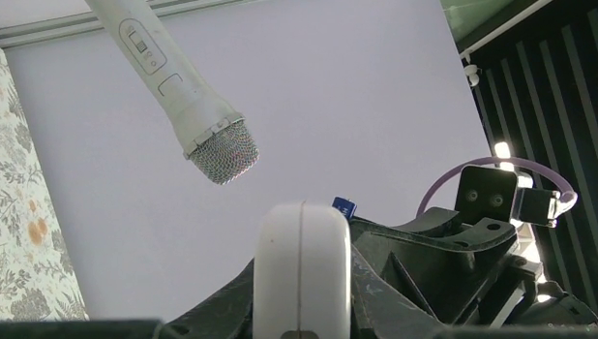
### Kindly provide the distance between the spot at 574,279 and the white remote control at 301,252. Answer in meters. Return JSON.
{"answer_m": 2.835}

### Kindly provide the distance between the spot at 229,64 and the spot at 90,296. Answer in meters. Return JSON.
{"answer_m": 0.549}

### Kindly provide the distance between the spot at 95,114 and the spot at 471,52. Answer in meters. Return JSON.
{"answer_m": 2.340}

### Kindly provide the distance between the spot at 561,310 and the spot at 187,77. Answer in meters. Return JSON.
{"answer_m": 0.289}

